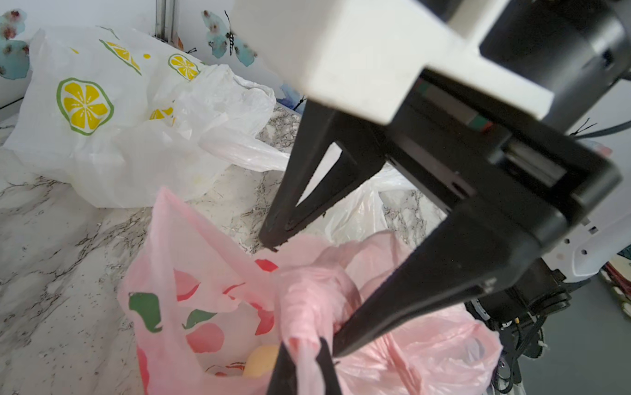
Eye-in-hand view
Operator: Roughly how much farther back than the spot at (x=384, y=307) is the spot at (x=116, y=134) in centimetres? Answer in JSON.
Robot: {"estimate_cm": 23.2}
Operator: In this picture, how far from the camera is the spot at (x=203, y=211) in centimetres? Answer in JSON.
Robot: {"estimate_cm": 43.7}
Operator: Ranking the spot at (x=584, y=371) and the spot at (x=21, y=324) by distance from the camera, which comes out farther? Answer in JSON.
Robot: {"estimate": "spot at (x=584, y=371)"}
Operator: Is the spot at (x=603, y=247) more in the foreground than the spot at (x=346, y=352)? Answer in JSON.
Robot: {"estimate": false}
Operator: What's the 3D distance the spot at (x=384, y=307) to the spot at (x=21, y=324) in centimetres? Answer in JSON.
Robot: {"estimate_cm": 35.1}
